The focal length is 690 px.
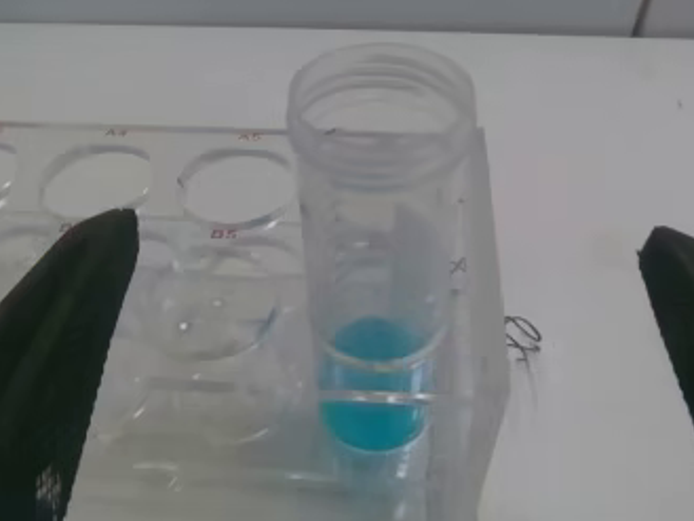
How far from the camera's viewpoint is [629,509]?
0.192 m

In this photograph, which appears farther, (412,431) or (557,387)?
(557,387)

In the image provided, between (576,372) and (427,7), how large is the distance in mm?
212

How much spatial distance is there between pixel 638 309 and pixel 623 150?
0.286ft

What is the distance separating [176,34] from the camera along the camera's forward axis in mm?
359

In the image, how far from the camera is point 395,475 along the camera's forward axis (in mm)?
196

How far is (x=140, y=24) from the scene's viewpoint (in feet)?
1.197

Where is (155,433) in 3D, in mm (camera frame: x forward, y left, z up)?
(201, 57, -51)

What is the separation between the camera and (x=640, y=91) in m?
0.324

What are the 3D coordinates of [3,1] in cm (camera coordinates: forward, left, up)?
(35.9, 18.3, 13.8)

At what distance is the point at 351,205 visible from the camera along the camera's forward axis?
12.0 cm

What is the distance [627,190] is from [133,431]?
0.684ft

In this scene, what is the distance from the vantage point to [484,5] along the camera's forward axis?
34.8 cm

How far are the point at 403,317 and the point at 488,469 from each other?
0.082m

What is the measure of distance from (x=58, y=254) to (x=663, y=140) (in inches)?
10.80

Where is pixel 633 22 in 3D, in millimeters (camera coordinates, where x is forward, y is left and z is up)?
(348, -144, 120)

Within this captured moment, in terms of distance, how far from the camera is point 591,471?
0.652 feet

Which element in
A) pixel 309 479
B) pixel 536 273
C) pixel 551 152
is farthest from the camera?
pixel 551 152

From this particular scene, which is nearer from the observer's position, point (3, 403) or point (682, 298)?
point (3, 403)

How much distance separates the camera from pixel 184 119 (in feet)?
1.025

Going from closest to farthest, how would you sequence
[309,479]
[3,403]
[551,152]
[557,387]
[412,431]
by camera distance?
[3,403] < [412,431] < [309,479] < [557,387] < [551,152]

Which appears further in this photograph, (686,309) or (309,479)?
(309,479)

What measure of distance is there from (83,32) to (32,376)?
1.077 ft
